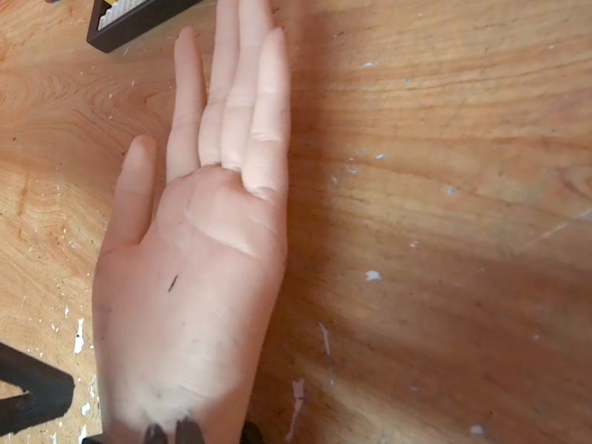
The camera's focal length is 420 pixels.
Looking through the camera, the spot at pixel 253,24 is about 16.6cm away.
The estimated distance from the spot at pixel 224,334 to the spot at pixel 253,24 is 11.1cm.
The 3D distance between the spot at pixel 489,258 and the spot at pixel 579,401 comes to 3.6cm.
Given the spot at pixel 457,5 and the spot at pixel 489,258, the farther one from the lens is the spot at pixel 457,5.
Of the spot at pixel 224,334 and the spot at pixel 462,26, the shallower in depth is the spot at pixel 224,334.
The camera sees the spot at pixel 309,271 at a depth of 16.9cm.
